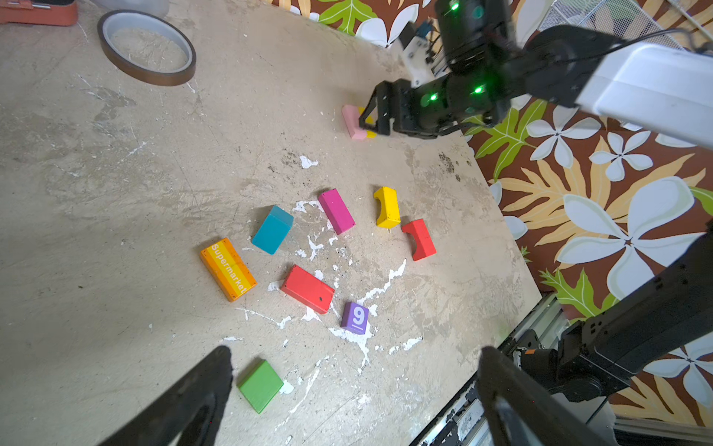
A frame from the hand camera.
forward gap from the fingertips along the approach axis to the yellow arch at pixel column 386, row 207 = 30.3cm
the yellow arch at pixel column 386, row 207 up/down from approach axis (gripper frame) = 7.5cm down
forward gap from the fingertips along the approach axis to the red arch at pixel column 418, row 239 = 29.6cm
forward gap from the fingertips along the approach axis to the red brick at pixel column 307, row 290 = 16.8cm
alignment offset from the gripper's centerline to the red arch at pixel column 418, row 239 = 11.0cm to the right, then 12.6cm down
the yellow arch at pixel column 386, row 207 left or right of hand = Right
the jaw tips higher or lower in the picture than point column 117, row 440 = Higher
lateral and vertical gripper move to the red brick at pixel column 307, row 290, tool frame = 5.3cm to the left, then 11.3cm down
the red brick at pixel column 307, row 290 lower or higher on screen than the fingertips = Higher
